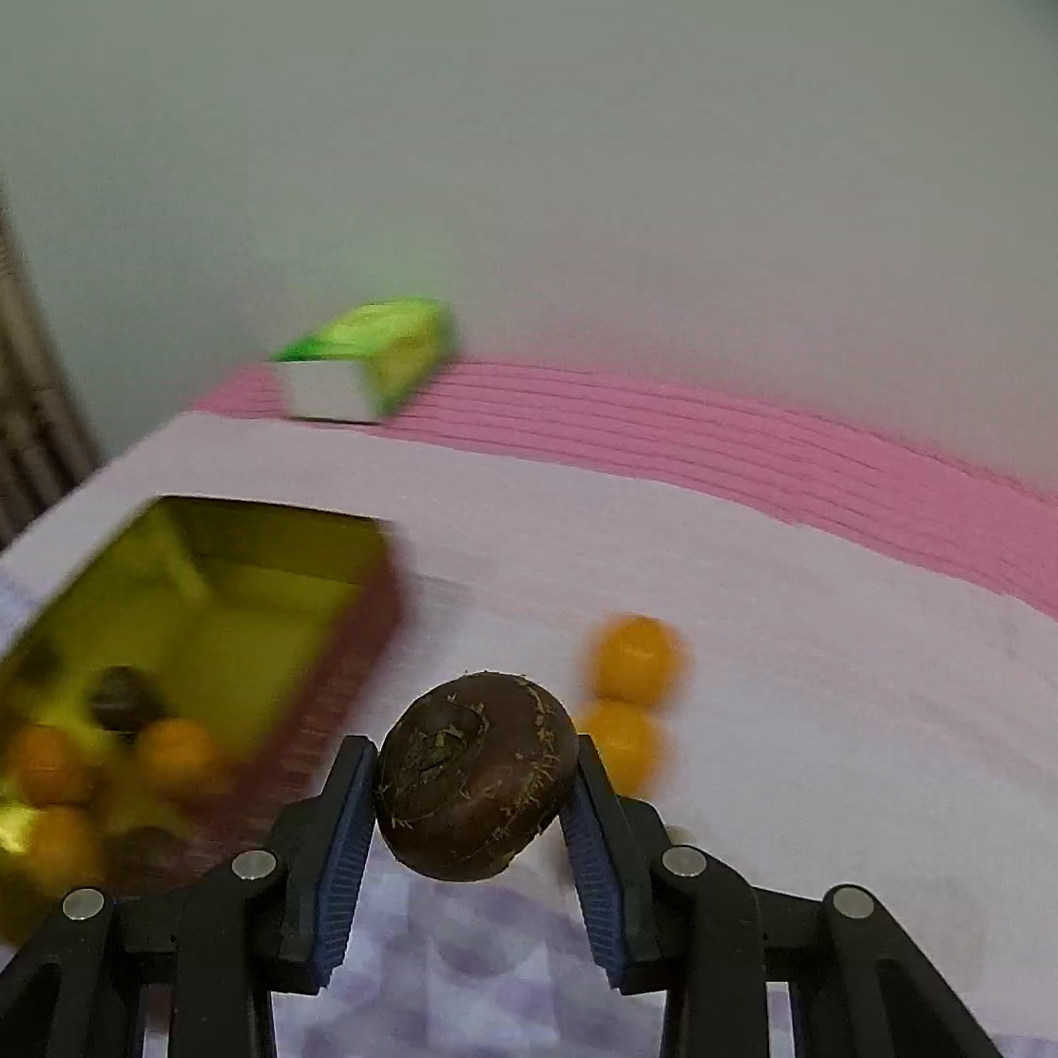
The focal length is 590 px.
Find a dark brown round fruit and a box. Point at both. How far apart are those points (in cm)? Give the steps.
Dark brown round fruit: pixel (476, 765), depth ≈ 9.7 cm
Box: pixel (259, 615), depth ≈ 30.0 cm
Gap across the image ≈ 11.3 cm
Depth gap = 30.0 − 9.7 = 20.3 cm
Straight-line distance = √(gap across the image² + depth gap²) = √(11.3² + 20.3²) = 23.2 cm
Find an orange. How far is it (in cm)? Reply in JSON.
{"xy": [640, 654], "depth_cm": 21.8}
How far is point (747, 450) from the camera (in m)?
0.354
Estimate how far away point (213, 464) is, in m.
0.439
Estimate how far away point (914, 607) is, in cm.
24.3
